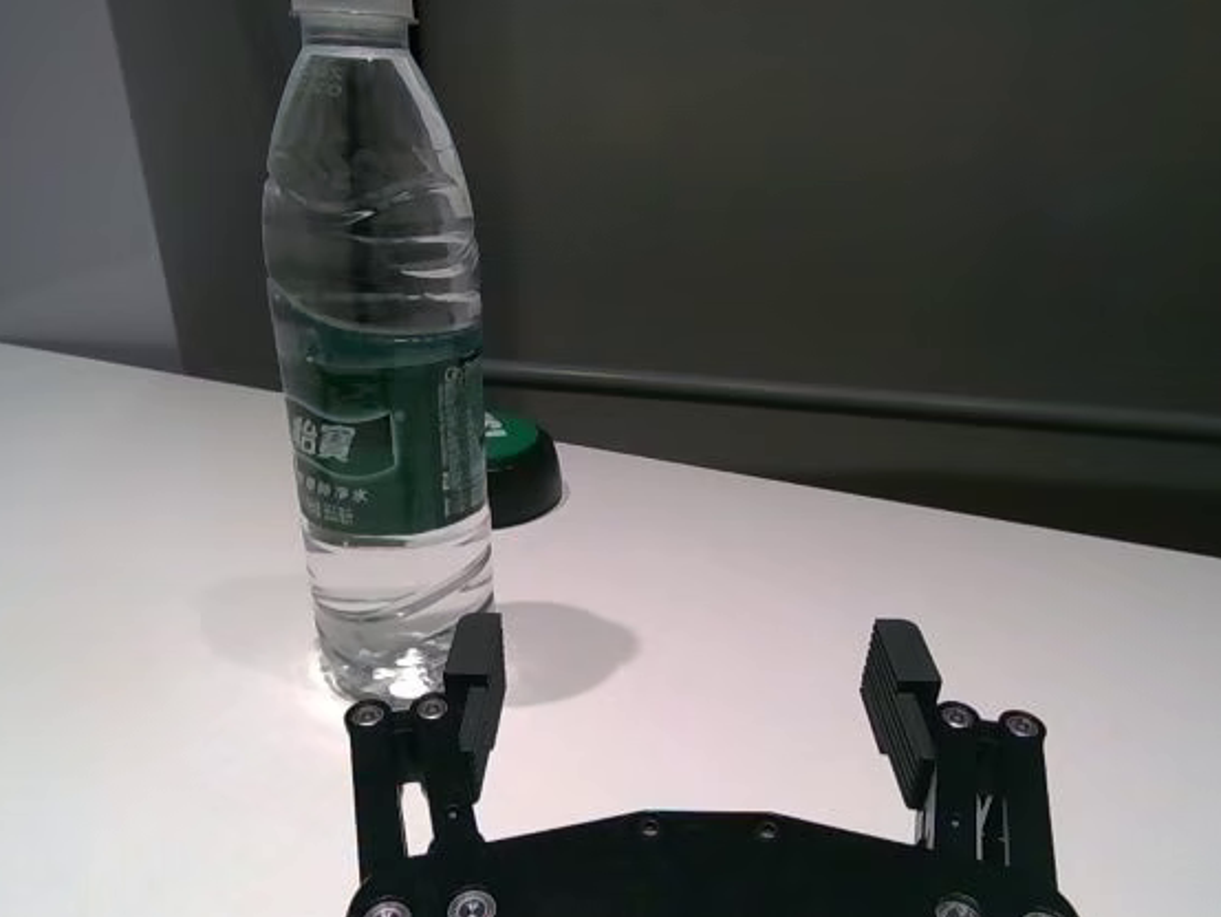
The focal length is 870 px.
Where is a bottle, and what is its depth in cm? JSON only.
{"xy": [366, 206], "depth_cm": 22.6}
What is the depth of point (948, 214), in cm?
81.0
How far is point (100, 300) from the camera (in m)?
0.634
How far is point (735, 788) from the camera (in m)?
0.265
